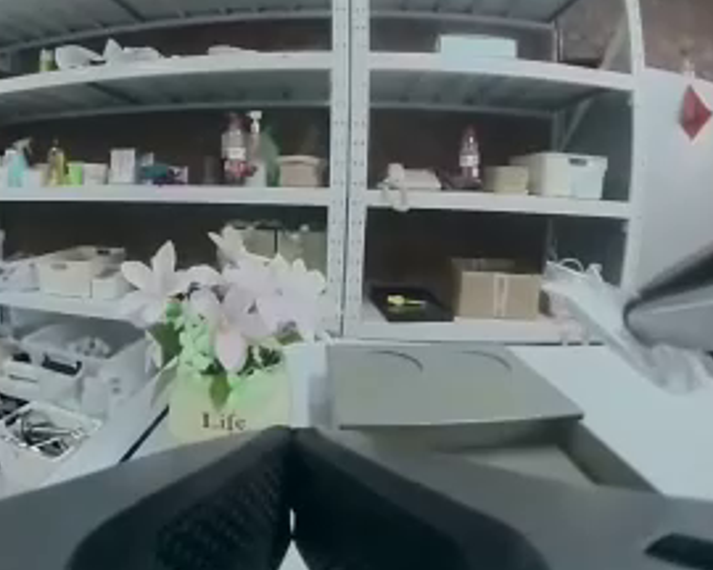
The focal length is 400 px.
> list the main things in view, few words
shelves, bottles, bins, cardboard box, flowers, grey box, gripper
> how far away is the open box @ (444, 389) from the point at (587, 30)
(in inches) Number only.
88.2
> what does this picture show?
A dark gripper faces a work surface with a pot of pale pink flowers and a grey box, with metal shelves of bottles, bins and boxes behind.
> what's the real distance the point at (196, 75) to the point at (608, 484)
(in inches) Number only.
54.1
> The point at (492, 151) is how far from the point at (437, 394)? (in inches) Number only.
65.9
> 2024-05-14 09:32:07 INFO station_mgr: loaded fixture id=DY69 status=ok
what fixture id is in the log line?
DY69
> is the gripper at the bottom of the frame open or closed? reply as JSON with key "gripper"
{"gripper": "closed"}
